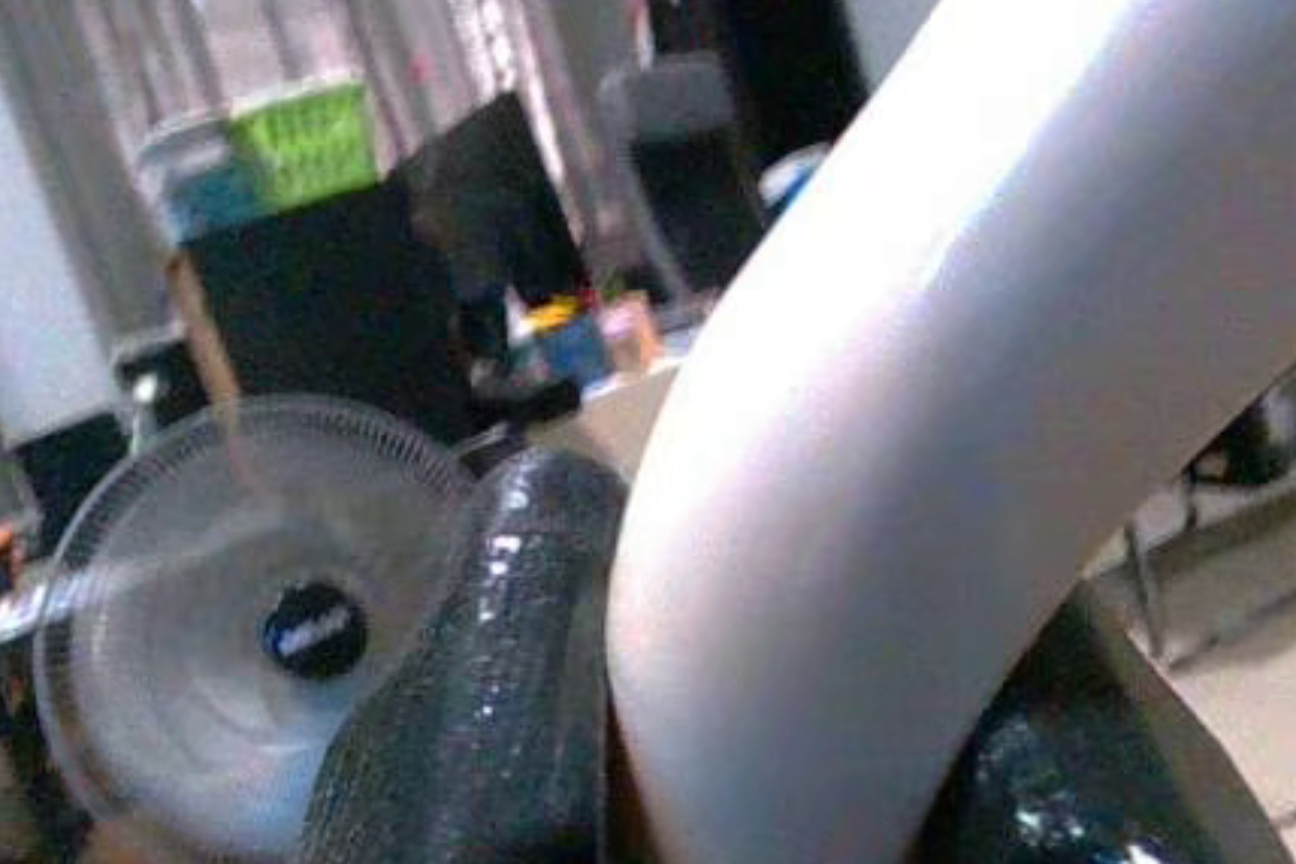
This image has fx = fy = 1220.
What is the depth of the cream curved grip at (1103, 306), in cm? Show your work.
True size: about 2.4 cm
Opposite edges: (862, 116), (1234, 410)
Apparent size = sqrt((1234 - 862)^2 + (410 - 116)^2) = 474 px
Depth = focal length * true size / apparent size = 1220 * 2.4 / 474 = 6.2 cm
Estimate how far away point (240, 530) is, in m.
1.003
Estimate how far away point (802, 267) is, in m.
0.060
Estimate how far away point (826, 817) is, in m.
0.062
